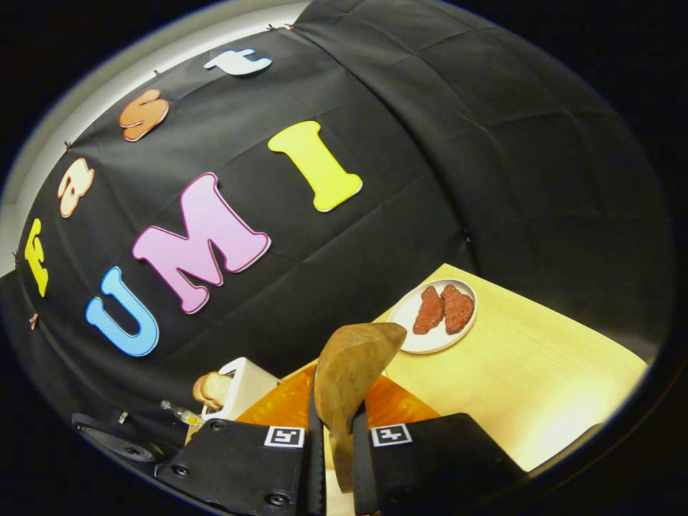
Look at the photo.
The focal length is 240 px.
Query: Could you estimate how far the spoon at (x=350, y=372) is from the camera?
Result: Roughly 3.3 in from the viewpoint.
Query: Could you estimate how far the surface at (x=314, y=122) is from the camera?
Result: Roughly 24.1 in from the viewpoint.
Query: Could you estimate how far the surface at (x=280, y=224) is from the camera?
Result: Roughly 23.9 in from the viewpoint.
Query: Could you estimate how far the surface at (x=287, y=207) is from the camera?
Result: Roughly 24.0 in from the viewpoint.
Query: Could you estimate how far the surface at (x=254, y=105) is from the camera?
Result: Roughly 21.4 in from the viewpoint.
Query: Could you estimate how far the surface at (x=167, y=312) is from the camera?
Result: Roughly 20.0 in from the viewpoint.
